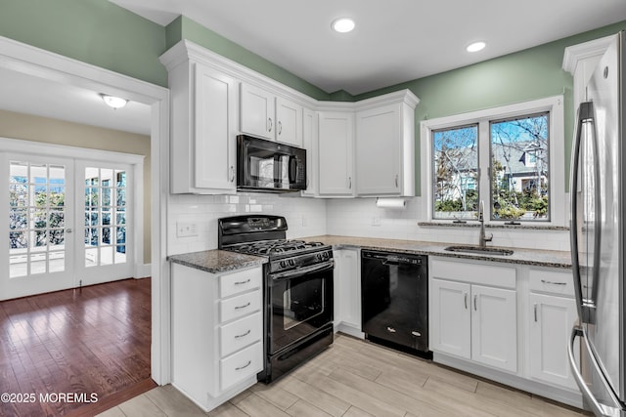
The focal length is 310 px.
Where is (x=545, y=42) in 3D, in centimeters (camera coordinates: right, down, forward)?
(199, -142, 261)

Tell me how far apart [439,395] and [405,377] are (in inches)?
10.9

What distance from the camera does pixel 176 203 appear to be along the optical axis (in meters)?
2.37

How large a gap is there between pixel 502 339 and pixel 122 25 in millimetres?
3508

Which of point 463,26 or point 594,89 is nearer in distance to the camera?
point 594,89

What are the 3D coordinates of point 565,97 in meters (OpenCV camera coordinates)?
(2.10, -0.92, 2.53)

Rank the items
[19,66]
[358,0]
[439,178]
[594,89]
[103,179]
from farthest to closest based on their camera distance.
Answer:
[103,179] → [439,178] → [358,0] → [19,66] → [594,89]

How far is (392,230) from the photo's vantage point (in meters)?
3.44

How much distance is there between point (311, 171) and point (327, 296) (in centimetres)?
131

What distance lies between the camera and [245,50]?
2789 millimetres

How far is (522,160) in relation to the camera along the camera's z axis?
111 inches

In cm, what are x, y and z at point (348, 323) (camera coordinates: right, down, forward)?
(36, 115, 305)

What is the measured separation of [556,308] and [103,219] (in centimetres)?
610

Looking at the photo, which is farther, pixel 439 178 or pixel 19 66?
pixel 439 178

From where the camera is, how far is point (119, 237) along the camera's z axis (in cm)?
539

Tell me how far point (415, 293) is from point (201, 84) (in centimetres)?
238

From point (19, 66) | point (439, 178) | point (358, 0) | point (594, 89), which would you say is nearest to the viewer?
point (594, 89)

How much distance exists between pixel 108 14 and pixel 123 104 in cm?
189

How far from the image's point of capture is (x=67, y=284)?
4762 mm

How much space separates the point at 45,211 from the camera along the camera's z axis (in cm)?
460

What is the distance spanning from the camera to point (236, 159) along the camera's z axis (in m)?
2.48

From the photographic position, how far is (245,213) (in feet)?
9.69

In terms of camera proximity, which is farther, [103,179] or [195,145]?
[103,179]
